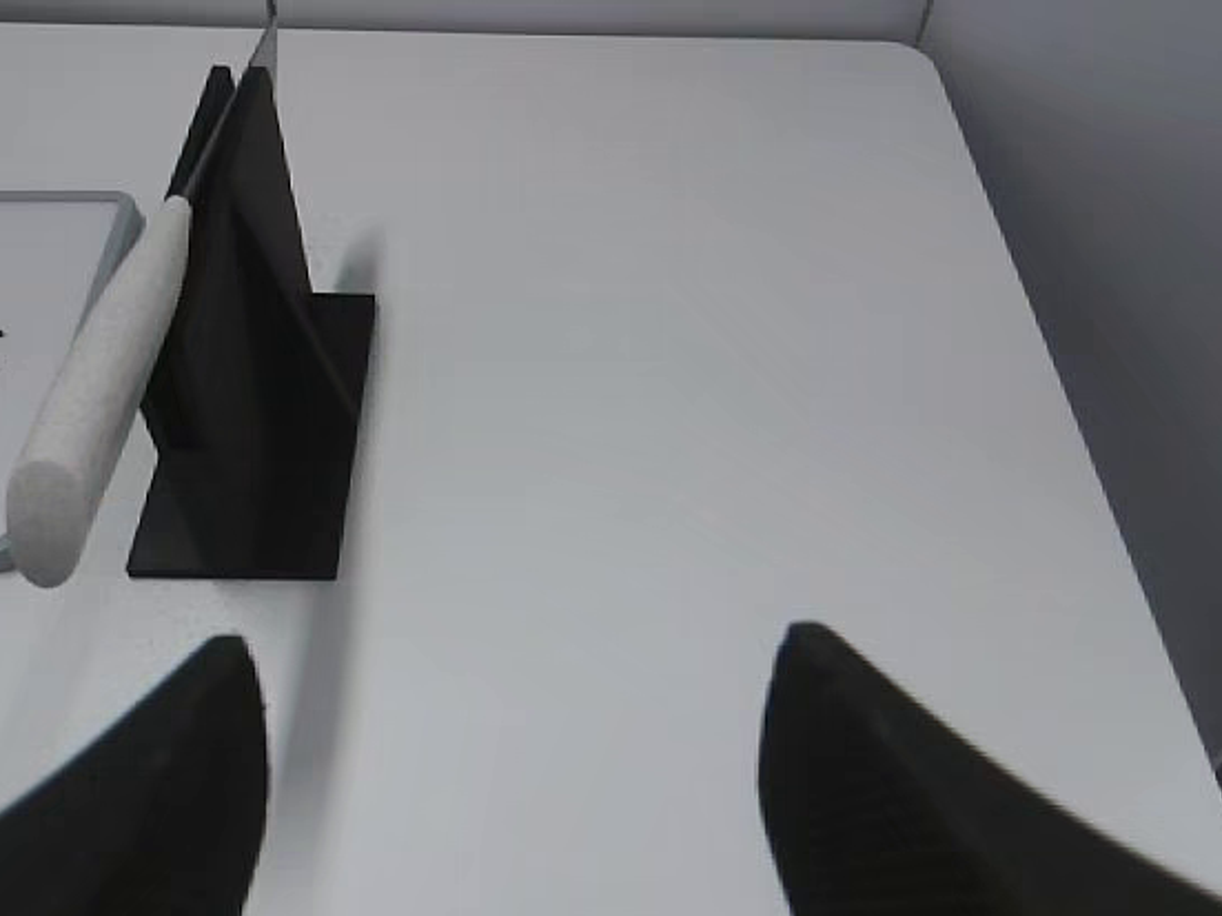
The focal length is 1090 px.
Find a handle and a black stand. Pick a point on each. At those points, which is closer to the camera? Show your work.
Handle: at (74, 444), depth ≈ 25.6 cm
Black stand: at (251, 404), depth ≈ 39.6 cm
Depths: 25.6 < 39.6
Closer to the camera: handle
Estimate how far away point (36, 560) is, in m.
0.256
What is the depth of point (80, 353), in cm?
27.9
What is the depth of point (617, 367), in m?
0.478
